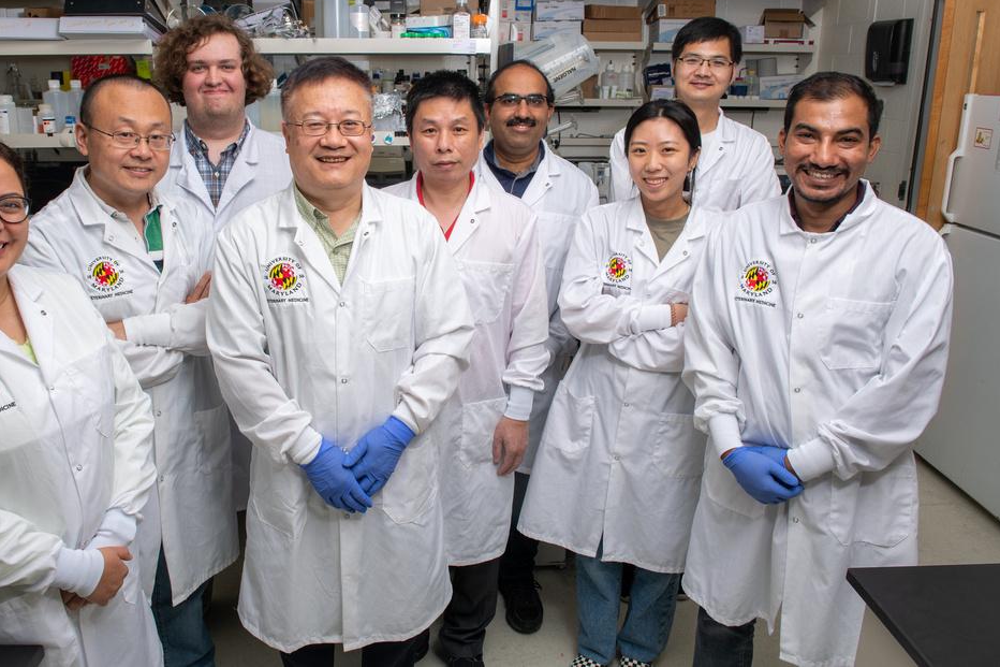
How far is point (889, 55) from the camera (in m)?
3.945
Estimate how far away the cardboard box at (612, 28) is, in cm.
448.4
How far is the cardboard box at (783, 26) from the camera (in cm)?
458.6
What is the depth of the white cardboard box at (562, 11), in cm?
446.5
